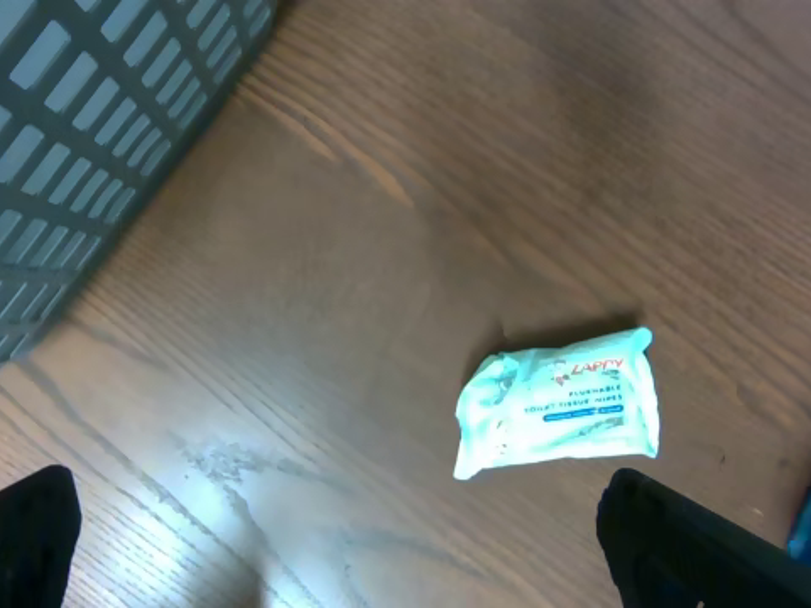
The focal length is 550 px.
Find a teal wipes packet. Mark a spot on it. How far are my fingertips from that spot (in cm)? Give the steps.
Where the fingertips would meet: pixel (329, 499), depth ≈ 9.5 cm
Teal wipes packet: pixel (560, 402), depth ≈ 33.7 cm
Ahead = object depth - fingertip depth = 33.7 - 9.5 = 24.2 cm
Right of the fingertips ≈ 14.0 cm
Down from the fingertips ≈ 2.6 cm
Total distance = √(ahead² + right² + down²) = √(24.2² + 14.0² + 2.6²) = 28.1 cm
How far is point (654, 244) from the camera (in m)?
0.363
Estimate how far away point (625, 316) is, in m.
0.362
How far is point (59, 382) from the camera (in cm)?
37.8
